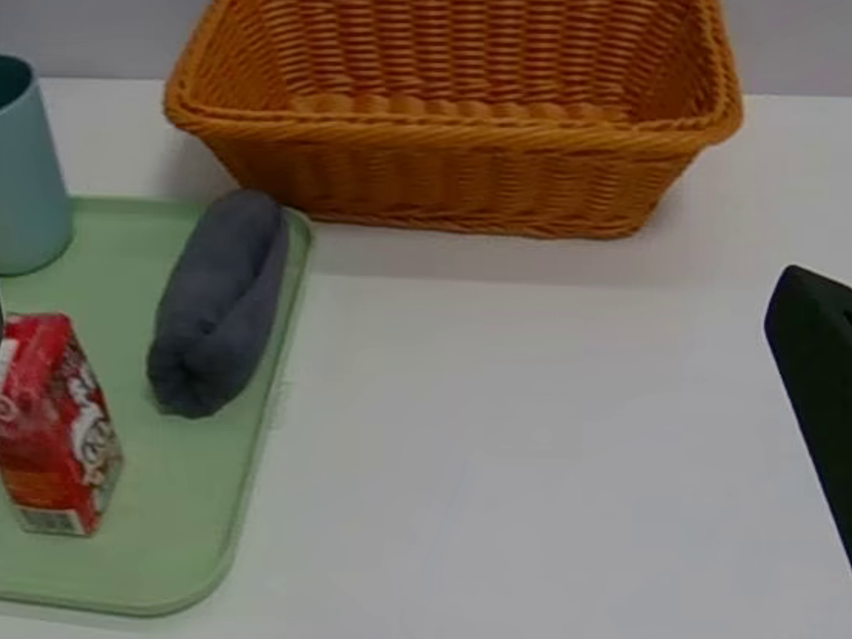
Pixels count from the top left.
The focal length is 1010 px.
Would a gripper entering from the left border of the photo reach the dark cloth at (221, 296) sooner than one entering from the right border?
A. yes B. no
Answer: A. yes
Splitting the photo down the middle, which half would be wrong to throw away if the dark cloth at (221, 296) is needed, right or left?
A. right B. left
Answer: B. left
